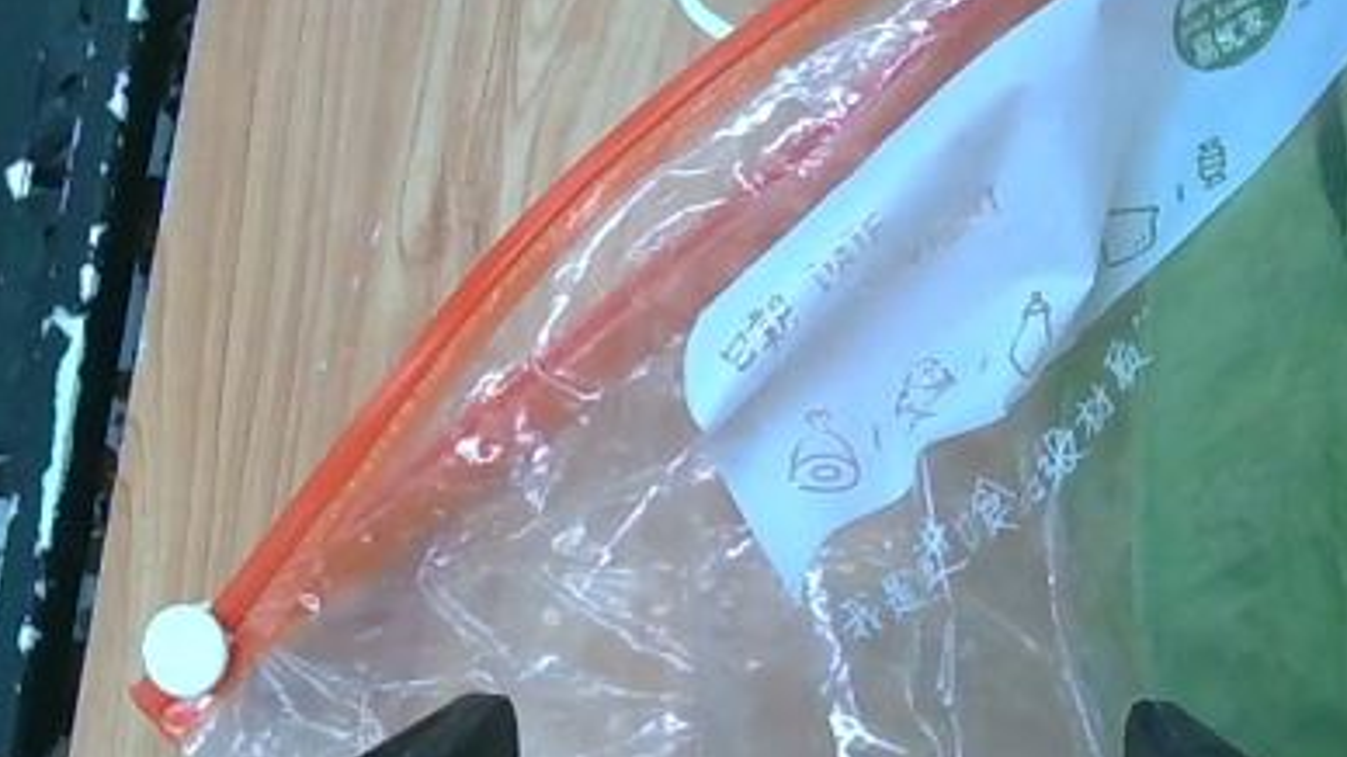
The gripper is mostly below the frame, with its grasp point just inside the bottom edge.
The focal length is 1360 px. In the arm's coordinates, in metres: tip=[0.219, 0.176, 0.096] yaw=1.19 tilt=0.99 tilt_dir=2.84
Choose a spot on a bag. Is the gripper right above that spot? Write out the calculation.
Bag: at (1147, 289)
Going straight down, the gripper lands at: (889, 732)
Gap right in the image ≈ 0.042 m
Gap up in the image ≈ 0.065 m
Image right, in the arm's axes = (cos(yaw), sin(yaw)) = (cos(1.19), sin(1.19)) = (0.372, 0.928)
Image up, in the arm's axes = (-sin(yaw), cos(yaw)) = (-0.928, 0.372)
Move = gap right × image right + gap up × image up = 0.042 × (0.372, 0.928) + 0.065 × (-0.928, 0.372) = (-0.045, 0.063) m
Target = tip + move = (0.219, 0.176) + (-0.045, 0.063) = (0.174, 0.239) m
Length of the move = √((-0.045)² + 0.063²) = 0.077 m
Lined up (within 0.02 m)? 0.077 ≥ 0.02, so no
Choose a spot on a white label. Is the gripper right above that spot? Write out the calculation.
White label: at (1046, 178)
Going straight down, the gripper lands at: (889, 732)
Gap right in the image ≈ 0.027 m
Gap up in the image ≈ 0.079 m
Image right, in the arm's axes = (cos(yaw), sin(yaw)) = (cos(1.19), sin(1.19)) = (0.372, 0.928)
Image up, in the arm's axes = (-sin(yaw), cos(yaw)) = (-0.928, 0.372)
Move = gap right × image right + gap up × image up = 0.027 × (0.372, 0.928) + 0.079 × (-0.928, 0.372) = (-0.063, 0.054) m
Target = tip + move = (0.219, 0.176) + (-0.063, 0.054) = (0.156, 0.230) m
Length of the move = √((-0.063)² + 0.054²) = 0.083 m
Lined up (within 0.02 m)? 0.083 ≥ 0.02, so no
